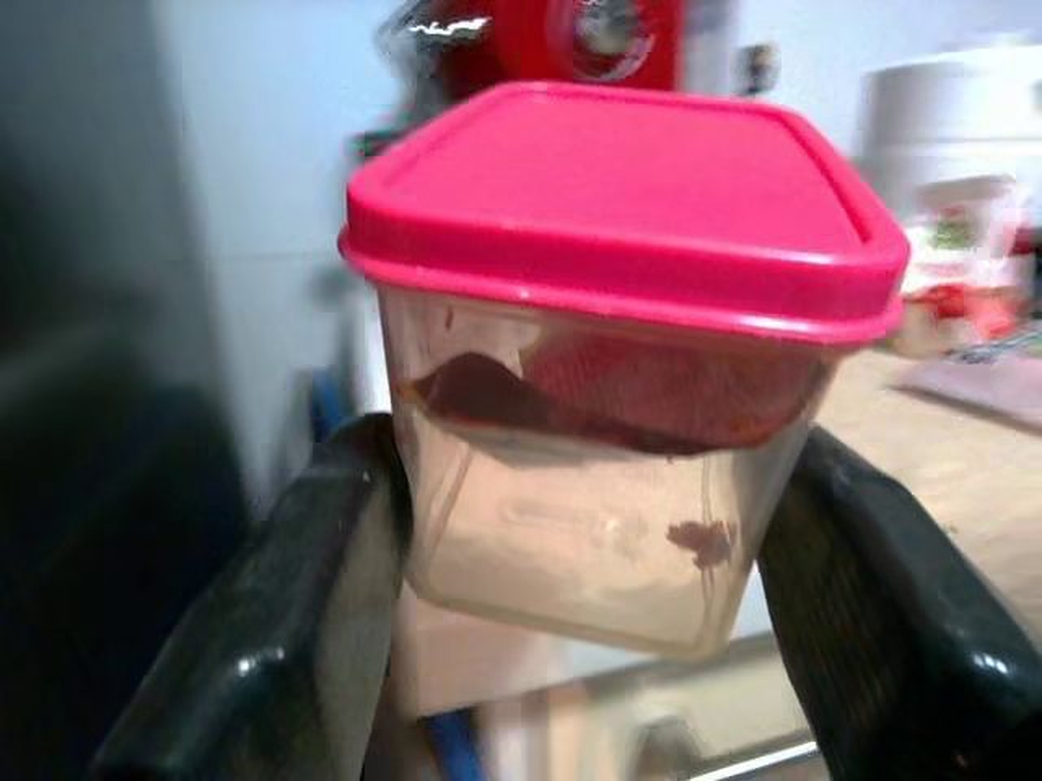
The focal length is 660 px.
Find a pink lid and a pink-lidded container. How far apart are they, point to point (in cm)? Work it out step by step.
Pink lid: pixel (653, 207), depth ≈ 7.0 cm
Pink-lidded container: pixel (627, 280), depth ≈ 6.3 cm
Offset across the image ≈ 1.0 cm
Depth offset = 7.0 - 6.3 = 0.7 cm
Distance = √(offset across the image² + depth offset²) = √(1.0² + 0.7²) = 1.2 cm
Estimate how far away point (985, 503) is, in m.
0.280
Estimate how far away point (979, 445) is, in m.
0.328
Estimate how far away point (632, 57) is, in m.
0.514
